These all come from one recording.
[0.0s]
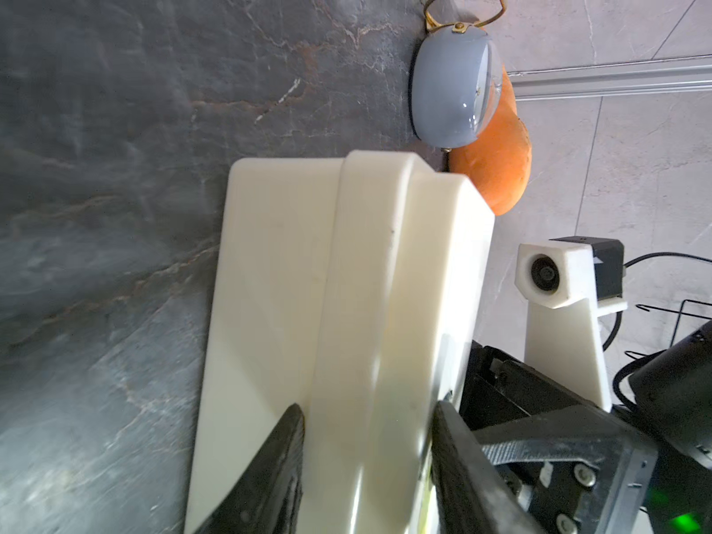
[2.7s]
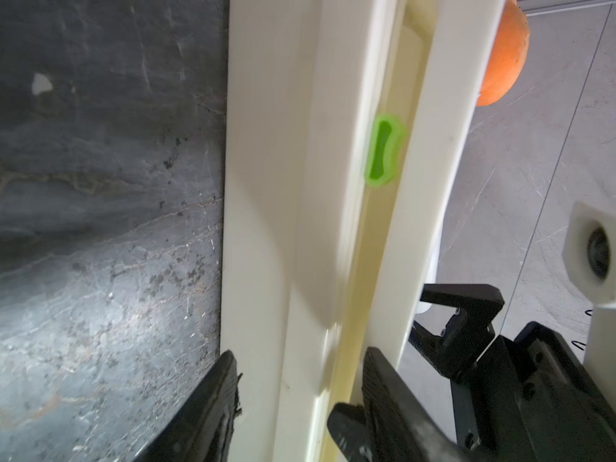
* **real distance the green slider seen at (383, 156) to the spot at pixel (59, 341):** 13 cm
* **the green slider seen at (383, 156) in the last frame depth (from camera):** 8 cm
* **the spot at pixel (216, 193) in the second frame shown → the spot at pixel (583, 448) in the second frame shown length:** 17 cm
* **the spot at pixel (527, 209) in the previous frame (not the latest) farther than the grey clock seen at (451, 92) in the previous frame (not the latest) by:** 33 cm
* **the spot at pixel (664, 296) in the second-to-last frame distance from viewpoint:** 47 cm
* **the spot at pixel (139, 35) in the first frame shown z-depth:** 8 cm
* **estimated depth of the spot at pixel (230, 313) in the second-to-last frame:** 11 cm
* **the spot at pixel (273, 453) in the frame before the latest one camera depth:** 8 cm
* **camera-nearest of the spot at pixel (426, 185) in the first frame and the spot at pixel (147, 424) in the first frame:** the spot at pixel (426, 185) in the first frame
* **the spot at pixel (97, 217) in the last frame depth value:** 10 cm
